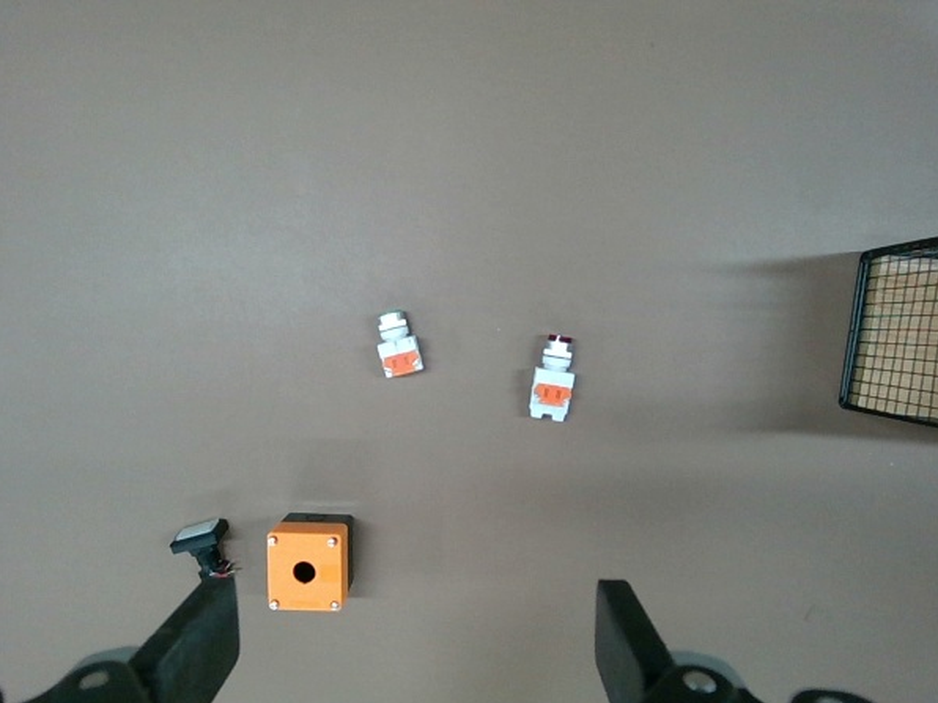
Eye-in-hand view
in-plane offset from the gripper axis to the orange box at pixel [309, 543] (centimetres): 12.9 to the left; 12.6 down
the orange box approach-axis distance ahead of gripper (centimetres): 40.6
